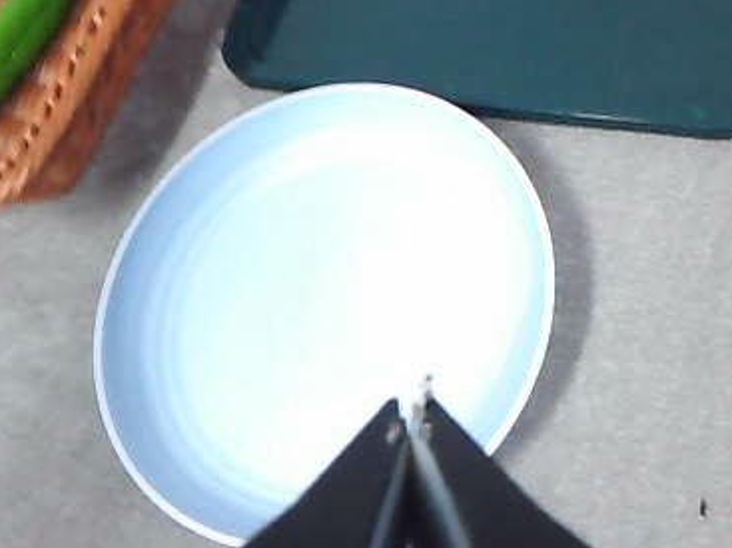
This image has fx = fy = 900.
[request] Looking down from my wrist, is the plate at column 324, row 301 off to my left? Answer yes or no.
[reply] yes
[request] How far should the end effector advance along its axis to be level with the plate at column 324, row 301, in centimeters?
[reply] 25.0 centimeters
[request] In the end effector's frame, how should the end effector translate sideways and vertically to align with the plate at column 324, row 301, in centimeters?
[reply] 3.8 centimeters left, 9.1 centimeters down
